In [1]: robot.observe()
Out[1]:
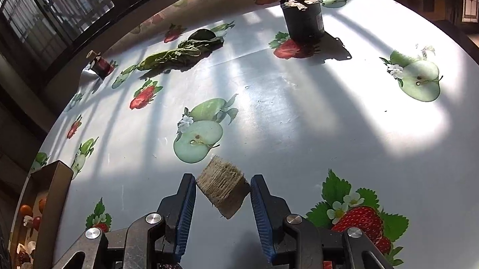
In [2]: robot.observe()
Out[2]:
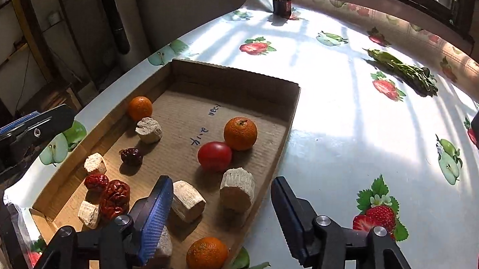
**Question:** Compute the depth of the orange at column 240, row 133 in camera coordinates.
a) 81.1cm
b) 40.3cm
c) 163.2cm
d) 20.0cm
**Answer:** d)

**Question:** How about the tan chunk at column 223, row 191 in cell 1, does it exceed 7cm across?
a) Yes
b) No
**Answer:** b)

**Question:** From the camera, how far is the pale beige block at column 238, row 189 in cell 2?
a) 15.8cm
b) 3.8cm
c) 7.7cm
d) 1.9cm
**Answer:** a)

